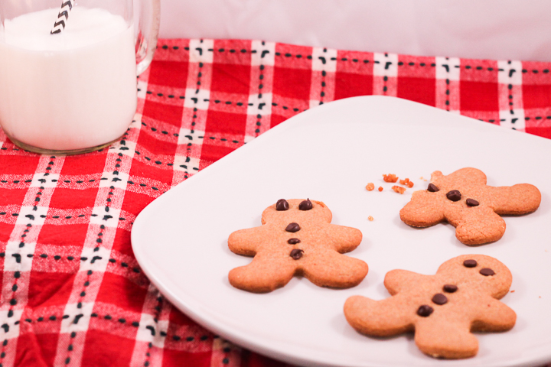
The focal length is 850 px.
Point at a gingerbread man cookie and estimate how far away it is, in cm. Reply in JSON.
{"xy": [439, 306], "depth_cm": 42.0}
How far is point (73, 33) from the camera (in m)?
0.513
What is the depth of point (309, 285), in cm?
44.8
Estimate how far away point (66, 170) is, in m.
0.546
